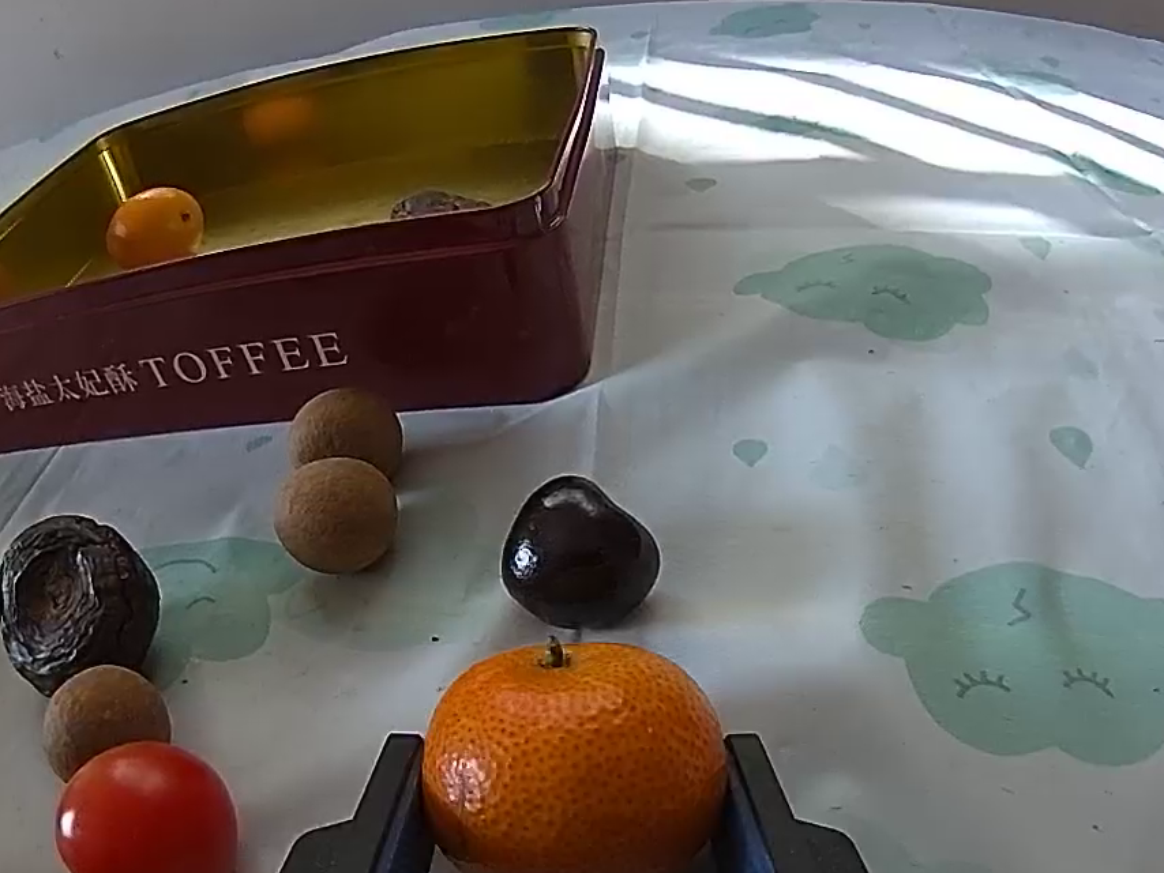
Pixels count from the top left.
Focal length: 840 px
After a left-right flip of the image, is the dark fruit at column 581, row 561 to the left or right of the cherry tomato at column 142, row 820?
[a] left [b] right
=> a
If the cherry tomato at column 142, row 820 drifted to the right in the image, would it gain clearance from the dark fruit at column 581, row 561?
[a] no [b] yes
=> a
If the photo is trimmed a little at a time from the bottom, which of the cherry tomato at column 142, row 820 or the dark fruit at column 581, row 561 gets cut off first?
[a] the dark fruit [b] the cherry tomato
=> b
